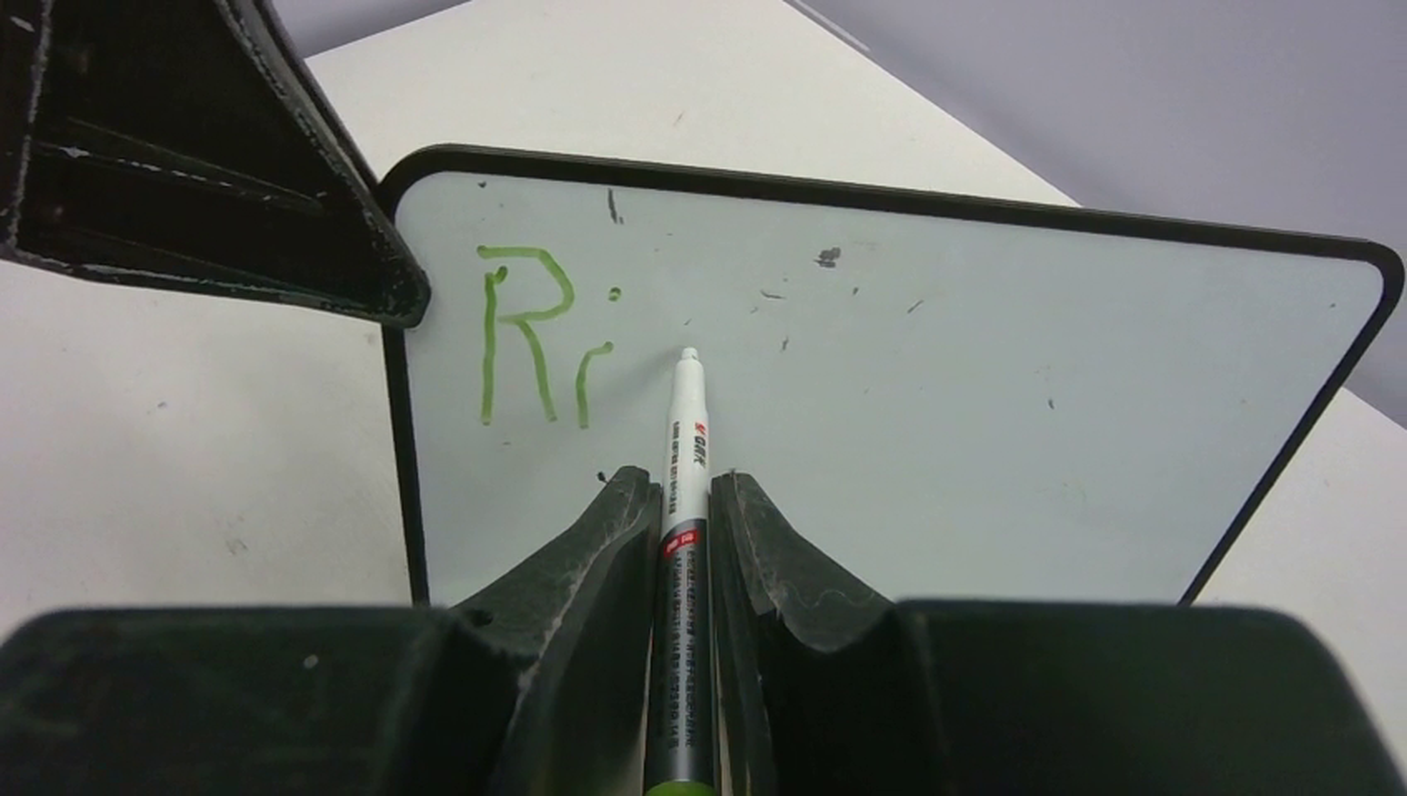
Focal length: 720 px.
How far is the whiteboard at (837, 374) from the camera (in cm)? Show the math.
Actual size ~ 28.7 cm
Opposite edges: (391, 375), (1346, 373)
Apparent size = sqrt((1346 - 391)**2 + (375 - 373)**2) = 955 px
Distance from the camera = focal length * actual size / apparent size = 720 * 28.7 / 955 = 21.6 cm
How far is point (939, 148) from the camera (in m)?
0.550
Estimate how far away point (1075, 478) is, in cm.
23.7
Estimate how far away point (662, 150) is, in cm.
49.6
